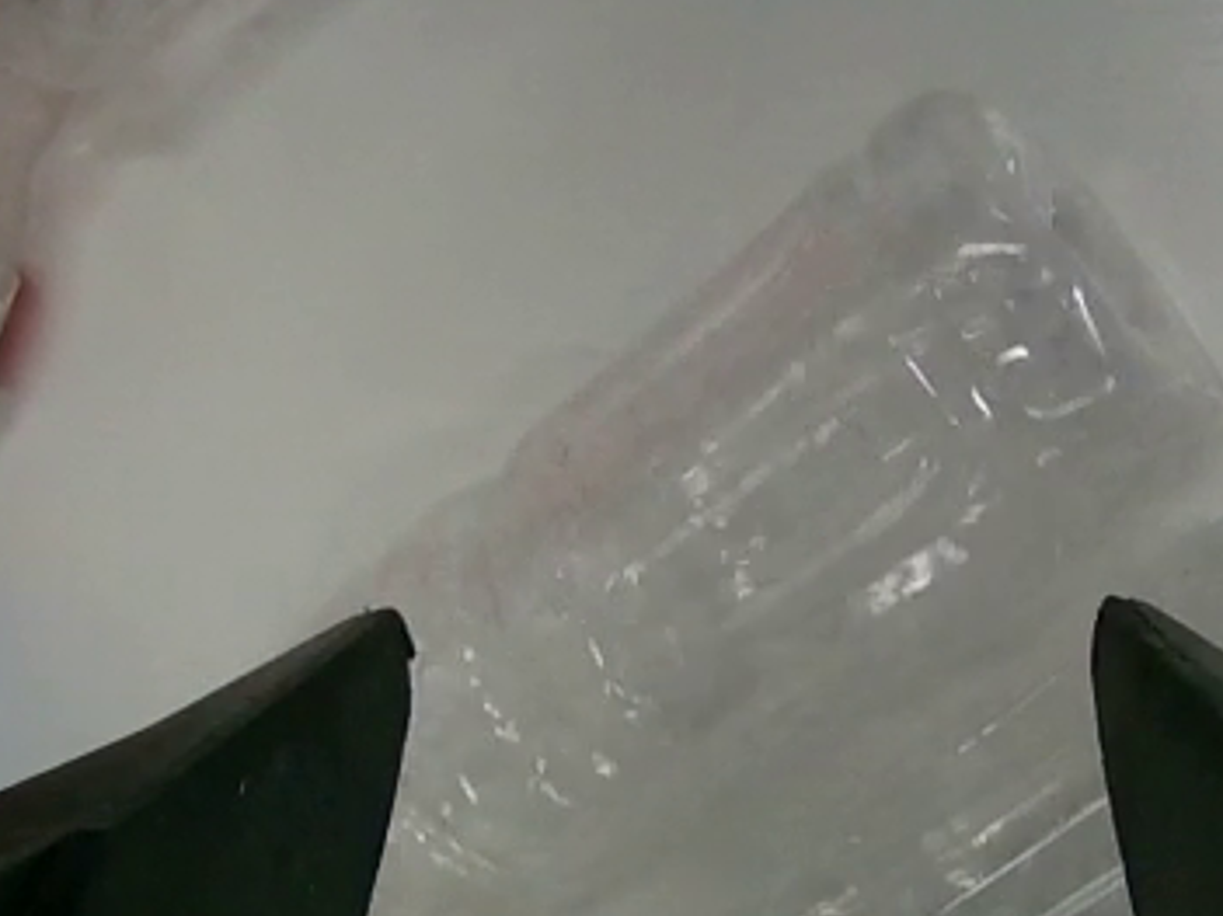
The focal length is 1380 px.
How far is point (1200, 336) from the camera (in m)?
0.21
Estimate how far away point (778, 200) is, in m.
0.23
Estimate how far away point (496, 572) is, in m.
0.26
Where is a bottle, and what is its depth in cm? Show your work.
Pixel: (918, 402)
Opposite edges: (576, 397), (857, 725)
Size in the image = sqrt((857 - 576)^2 + (725 - 397)^2) = 432 px
True size ≈ 7.6 cm
Distance = focal length * true size / size in the image = 1380 * 7.6 / 432 = 24.3 cm
